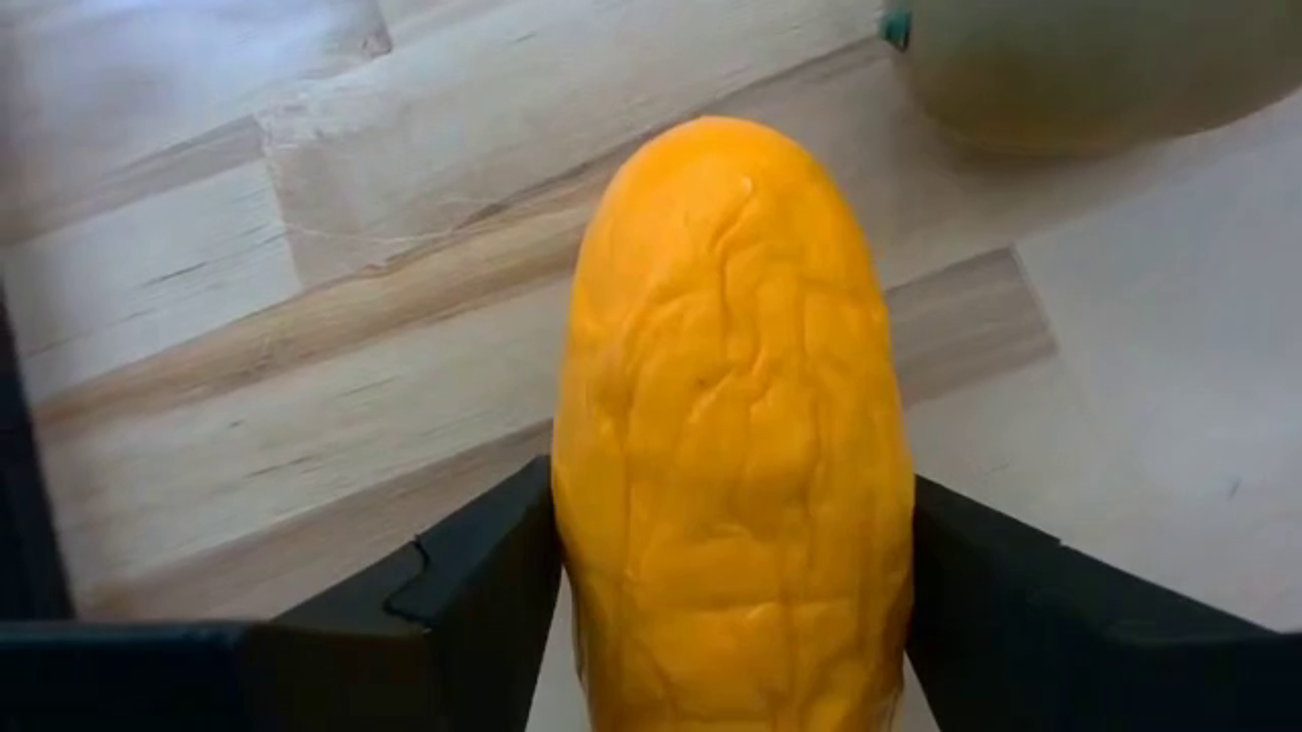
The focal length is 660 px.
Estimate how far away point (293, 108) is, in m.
0.144
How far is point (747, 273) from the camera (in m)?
0.077
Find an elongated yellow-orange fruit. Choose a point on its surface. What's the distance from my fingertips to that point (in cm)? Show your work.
Where the fingertips would meet: at (718, 487), depth ≈ 11.0 cm
Elongated yellow-orange fruit: at (735, 407), depth ≈ 7.5 cm
Forward = object depth − fingertip depth = 7.5 − 11.0 = -3.5 cm
Right of the fingertips ≈ -0.1 cm
Down from the fingertips ≈ -1.5 cm
Straight-line distance = √(forward² + right² + down²) = √((-3.5)² + (-0.1)² + (-1.5)²) = 3.8 cm
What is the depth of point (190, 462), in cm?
13.8
